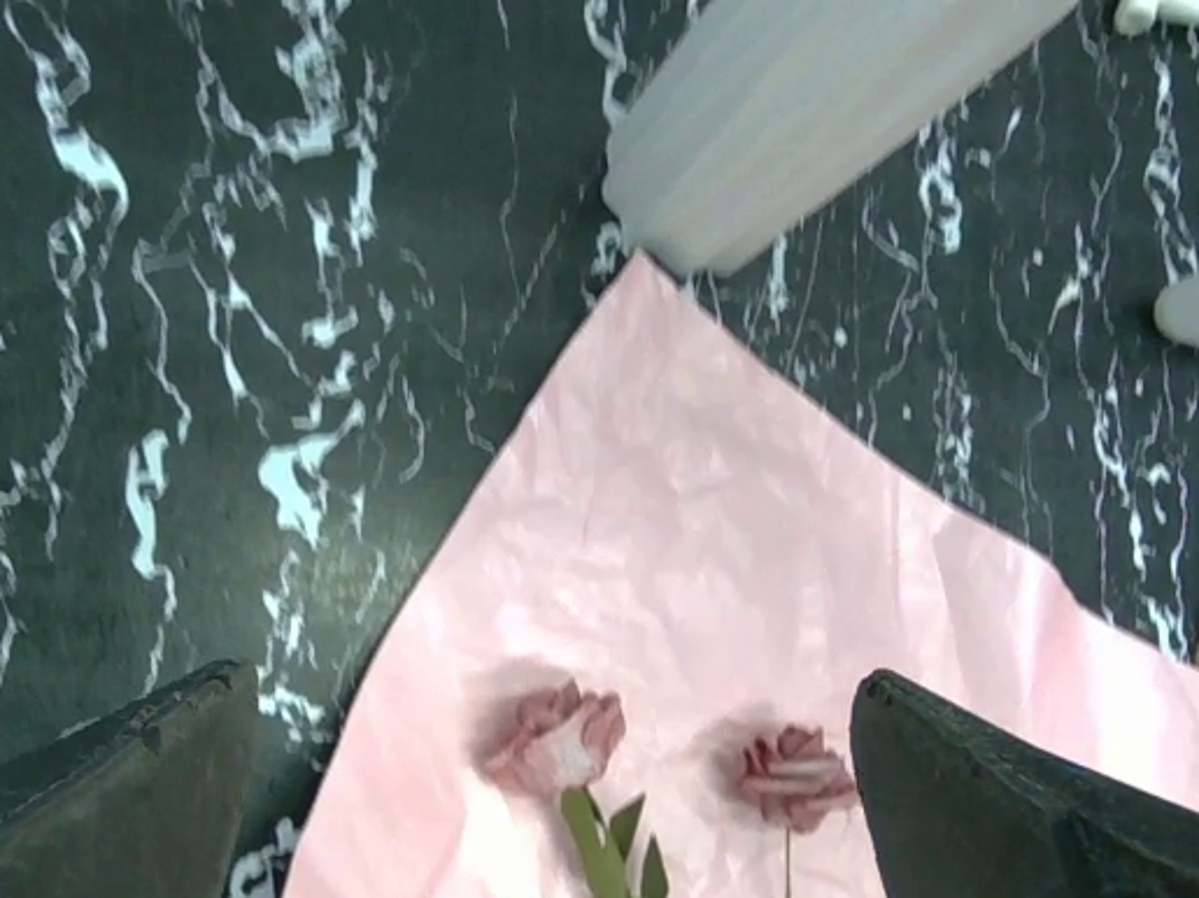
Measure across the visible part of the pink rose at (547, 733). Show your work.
Physical size ≈ 3.9 cm
Edges: (514, 716), (607, 765)
Size in the image = sqrt((607 - 514)^2 + (765 - 716)^2) = 105 px
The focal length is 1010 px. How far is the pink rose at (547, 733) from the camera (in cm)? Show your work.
Depth = focal length * physical size / size in the image = 1010 * 3.9 / 105 = 37.5 cm
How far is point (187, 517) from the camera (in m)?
0.368
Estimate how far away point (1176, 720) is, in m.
0.505
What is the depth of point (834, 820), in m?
0.445
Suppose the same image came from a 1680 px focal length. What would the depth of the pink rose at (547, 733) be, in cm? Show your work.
Depth = focal length * physical size / size in the image = 1680 * 3.9 / 105 = 62.4 cm
